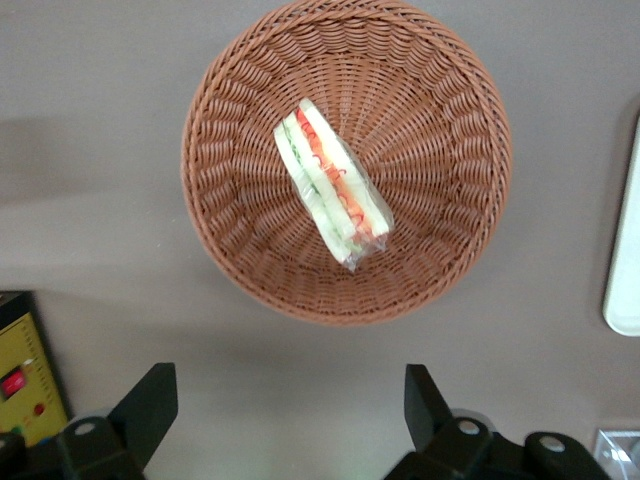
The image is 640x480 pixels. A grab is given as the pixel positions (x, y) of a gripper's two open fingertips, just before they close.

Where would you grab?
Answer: [[298, 225], [381, 168]]

